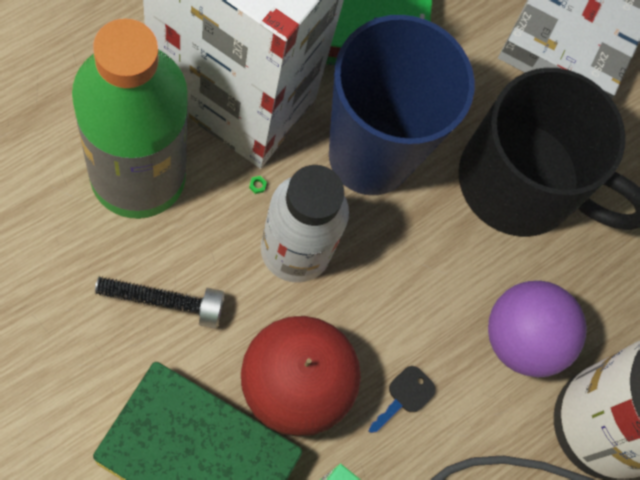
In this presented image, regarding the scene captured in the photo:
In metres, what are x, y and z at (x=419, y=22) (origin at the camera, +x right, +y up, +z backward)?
(0.055, 0.120, -0.592)

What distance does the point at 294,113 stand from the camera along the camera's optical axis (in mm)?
656

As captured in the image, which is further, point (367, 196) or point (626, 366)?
point (367, 196)

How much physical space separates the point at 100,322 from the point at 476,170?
0.793 feet

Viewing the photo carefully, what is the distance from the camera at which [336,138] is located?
625 millimetres

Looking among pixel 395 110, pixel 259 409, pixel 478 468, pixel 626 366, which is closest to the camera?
pixel 626 366

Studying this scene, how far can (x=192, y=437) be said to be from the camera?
59.0 centimetres

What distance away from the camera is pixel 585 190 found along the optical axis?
24.05 inches

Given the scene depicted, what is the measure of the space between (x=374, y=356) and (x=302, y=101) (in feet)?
0.526

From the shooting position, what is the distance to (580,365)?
0.660 metres

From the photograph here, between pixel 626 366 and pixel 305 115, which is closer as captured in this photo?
pixel 626 366

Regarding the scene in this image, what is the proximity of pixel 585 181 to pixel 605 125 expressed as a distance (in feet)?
0.148

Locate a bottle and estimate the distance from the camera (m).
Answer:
(132,121), 0.534 m

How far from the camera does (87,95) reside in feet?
1.755

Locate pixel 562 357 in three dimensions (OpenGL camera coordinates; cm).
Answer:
(13.8, -6.7, -61.2)

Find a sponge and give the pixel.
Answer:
(190, 436)

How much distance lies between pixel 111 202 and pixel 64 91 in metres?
0.088

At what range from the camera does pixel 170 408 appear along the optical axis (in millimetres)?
593

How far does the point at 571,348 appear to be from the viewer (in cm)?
61.2
